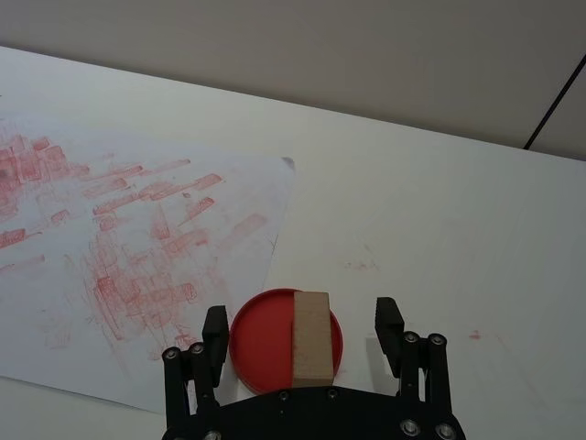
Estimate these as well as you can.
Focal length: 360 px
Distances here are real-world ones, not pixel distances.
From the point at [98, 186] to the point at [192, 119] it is 10.8 centimetres.
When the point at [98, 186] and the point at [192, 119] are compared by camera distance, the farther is the point at [192, 119].
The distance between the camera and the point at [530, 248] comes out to 27.4 centimetres.
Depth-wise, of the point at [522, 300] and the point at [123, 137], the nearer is the point at [522, 300].
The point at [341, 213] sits 28.0 centimetres from the camera.
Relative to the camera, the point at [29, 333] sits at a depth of 20.5 centimetres.
